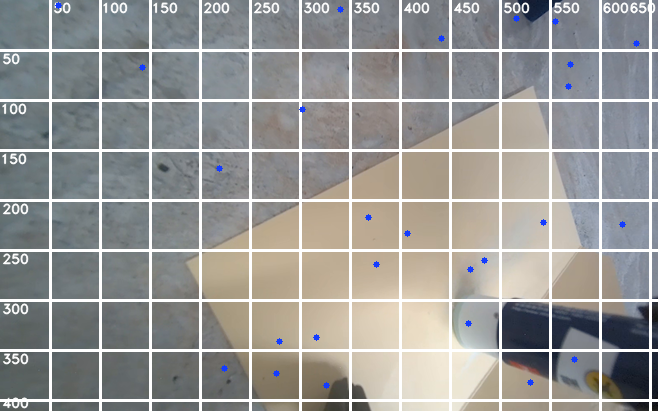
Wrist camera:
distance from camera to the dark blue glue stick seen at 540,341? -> About 87 millimeters.
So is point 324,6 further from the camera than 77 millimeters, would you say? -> Yes
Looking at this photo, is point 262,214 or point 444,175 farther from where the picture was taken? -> Point 444,175.
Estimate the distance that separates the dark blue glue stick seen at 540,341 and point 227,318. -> Just about 103 millimeters.
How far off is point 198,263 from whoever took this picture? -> About 82 millimeters from the camera.
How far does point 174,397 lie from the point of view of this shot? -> Roughly 73 millimeters.
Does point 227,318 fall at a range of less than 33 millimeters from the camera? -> No
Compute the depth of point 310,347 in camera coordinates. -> That's 90 millimeters.
